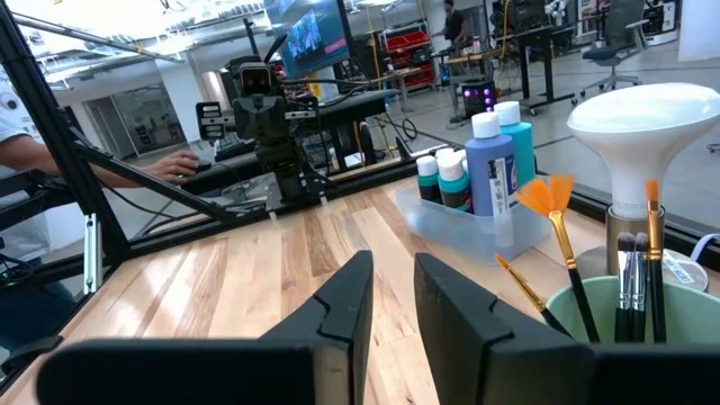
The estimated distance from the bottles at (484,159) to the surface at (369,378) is 24.1 cm.
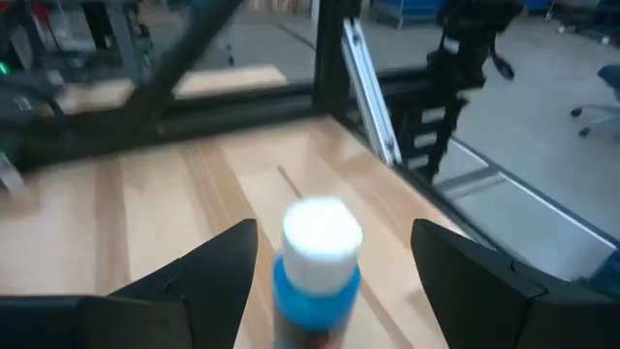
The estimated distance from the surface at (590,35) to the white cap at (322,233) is 659.1 cm.
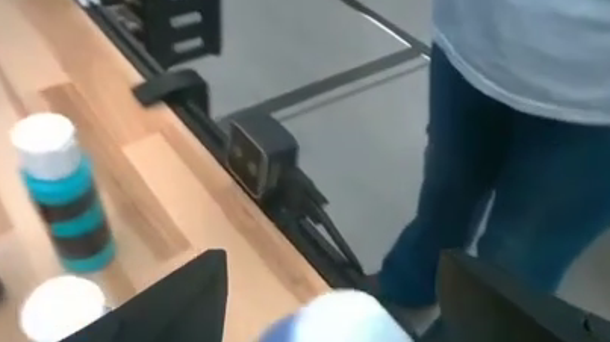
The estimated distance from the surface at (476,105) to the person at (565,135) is 13.8 cm.
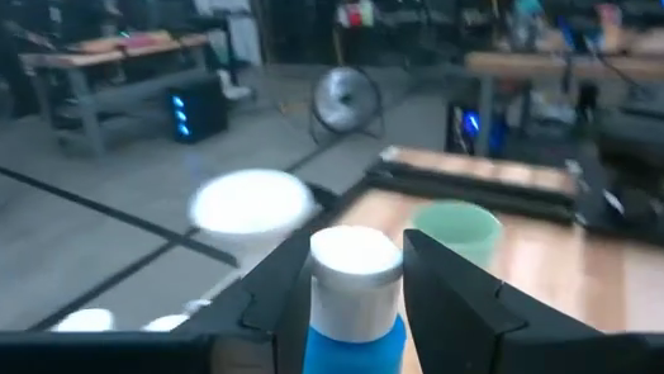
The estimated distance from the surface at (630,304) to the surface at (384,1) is 417.2 cm.
